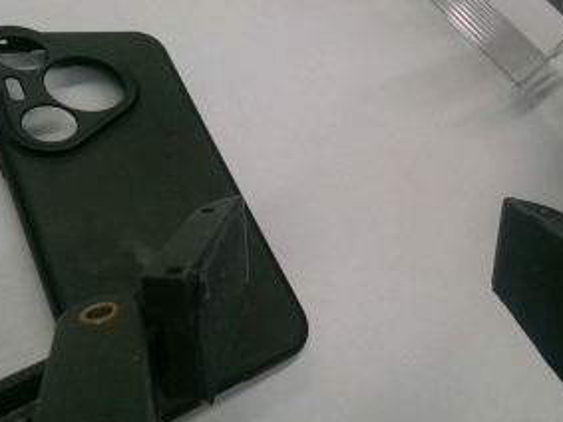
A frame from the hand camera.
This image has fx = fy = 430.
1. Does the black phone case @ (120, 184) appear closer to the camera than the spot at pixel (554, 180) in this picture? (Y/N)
Y
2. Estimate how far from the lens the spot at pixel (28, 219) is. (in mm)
~154 mm
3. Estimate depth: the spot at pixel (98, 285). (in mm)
~148 mm
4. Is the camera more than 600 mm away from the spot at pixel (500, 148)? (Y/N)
N
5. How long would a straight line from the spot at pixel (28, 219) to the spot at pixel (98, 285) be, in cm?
~3.3 cm
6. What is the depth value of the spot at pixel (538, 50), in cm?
~39.6 cm
